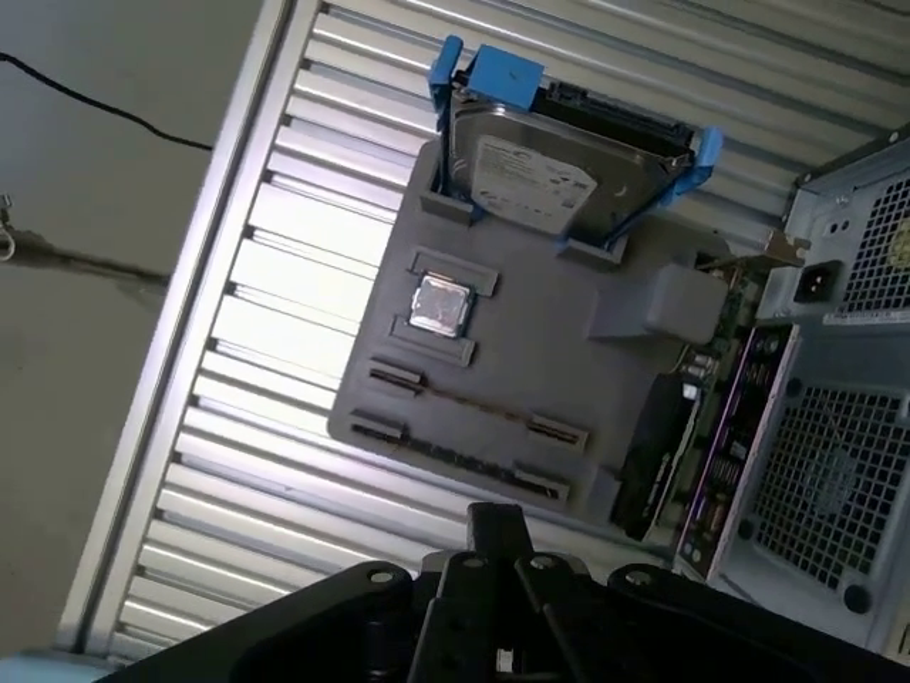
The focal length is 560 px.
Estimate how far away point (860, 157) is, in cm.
31.2
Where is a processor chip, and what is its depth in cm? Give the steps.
Pixel: (441, 305)
Endpoints: (412, 296), (467, 314)
Apparent size = √((467 - 412)² + (314 - 296)²) = 58 px
Physical size ≈ 3.6 cm
Depth = focal length × physical size / apparent size = 560 × 3.6 / 58 = 34.8 cm
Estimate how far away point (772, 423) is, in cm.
31.4
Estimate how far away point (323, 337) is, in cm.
37.3
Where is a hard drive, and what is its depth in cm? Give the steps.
Pixel: (570, 167)
Endpoints: (451, 122), (659, 195)
Apparent size = √((659 - 451)² + (195 - 122)²) = 220 px
Physical size ≈ 9.8 cm
Depth = focal length × physical size / apparent size = 560 × 9.8 / 220 = 24.9 cm
